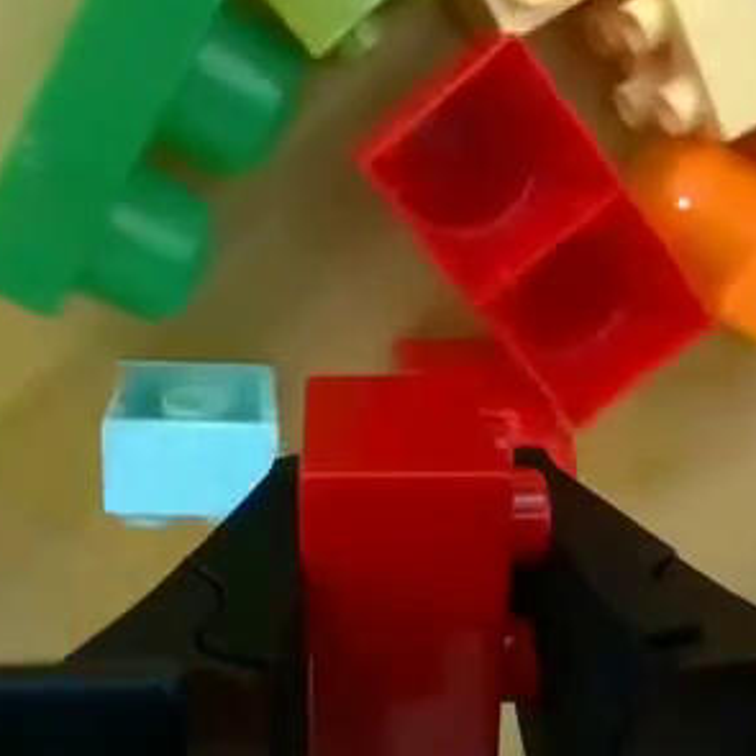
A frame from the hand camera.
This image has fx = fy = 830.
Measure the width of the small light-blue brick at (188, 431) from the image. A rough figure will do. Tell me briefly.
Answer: Approximately 3 centimeters.
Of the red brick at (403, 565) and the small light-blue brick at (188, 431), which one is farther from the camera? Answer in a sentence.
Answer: The small light-blue brick, it's more distant.
